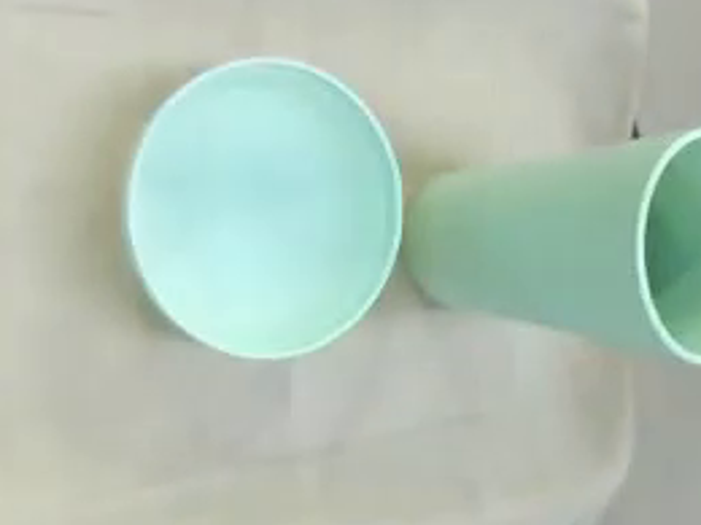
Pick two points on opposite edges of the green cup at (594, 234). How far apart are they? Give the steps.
True size ≈ 7.4 cm
Edge pixels: (594, 152), (594, 337)
Size in the image = 337 − 152 = 185 px
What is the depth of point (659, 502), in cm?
70.9
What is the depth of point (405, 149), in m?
0.484
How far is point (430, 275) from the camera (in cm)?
47.5
